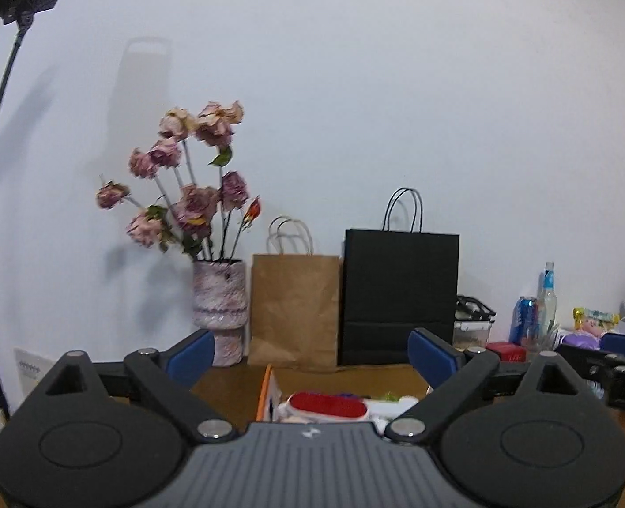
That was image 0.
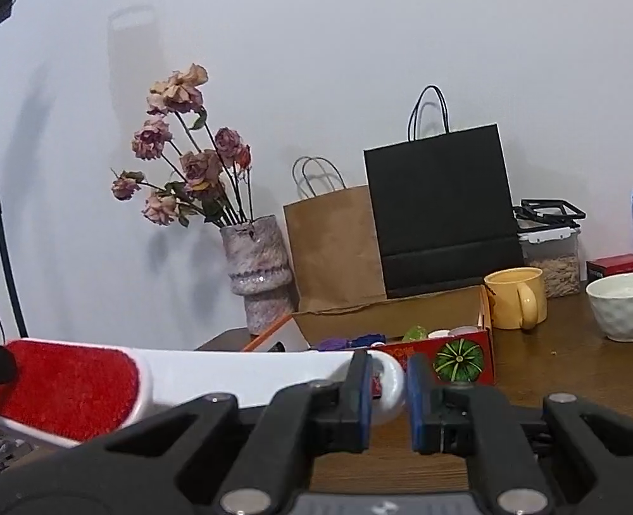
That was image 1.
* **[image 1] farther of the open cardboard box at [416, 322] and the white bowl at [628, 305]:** open cardboard box
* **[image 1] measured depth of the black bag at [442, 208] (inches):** 32.1
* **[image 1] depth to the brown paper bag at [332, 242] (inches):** 37.7
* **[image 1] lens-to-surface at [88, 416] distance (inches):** 6.9
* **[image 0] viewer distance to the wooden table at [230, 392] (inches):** 23.4
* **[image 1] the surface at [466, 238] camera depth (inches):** 31.7
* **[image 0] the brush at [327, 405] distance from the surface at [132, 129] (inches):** 34.1
